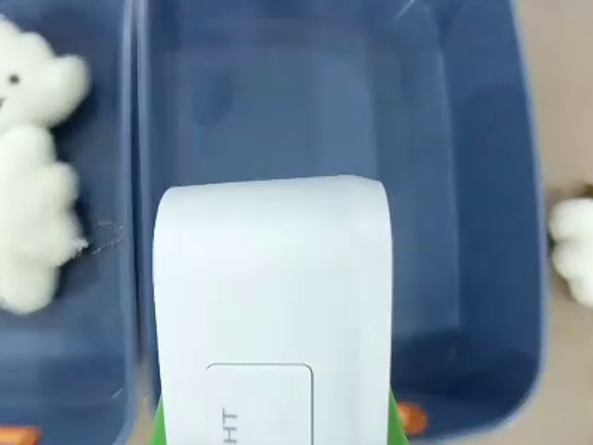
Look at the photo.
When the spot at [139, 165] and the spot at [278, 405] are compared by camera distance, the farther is the spot at [139, 165].
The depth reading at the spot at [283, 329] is 3.7 inches.
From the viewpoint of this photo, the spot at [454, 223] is 13.5 inches away.
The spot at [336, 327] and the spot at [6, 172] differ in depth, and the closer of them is the spot at [336, 327].
